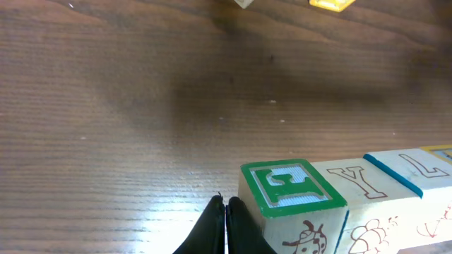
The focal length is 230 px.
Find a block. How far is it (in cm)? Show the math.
Pixel: (295, 204)
Edges: (246, 206), (346, 206)
Span in pixels = 346 - 246 = 100 px
Physical span: about 3.4 cm
Distance from the camera = focal length * physical span / span in pixels = 230 * 3.4 / 100 = 7.8 cm
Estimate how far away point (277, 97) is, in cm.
18.5
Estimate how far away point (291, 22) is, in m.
0.187
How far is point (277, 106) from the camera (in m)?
0.185
